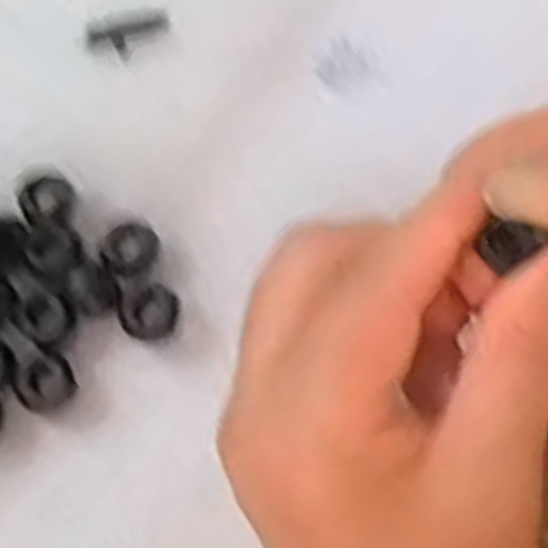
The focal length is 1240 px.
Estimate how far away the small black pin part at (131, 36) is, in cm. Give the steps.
Edge pixels: (84, 45), (170, 26)
True span ≈ 2.8 cm
Span in the image = √((170 - 84)² + (45 - 26)²) = 88 px
Depth = focal length × true span / span in the image = 1240 × 2.8 / 88 = 39.5 cm
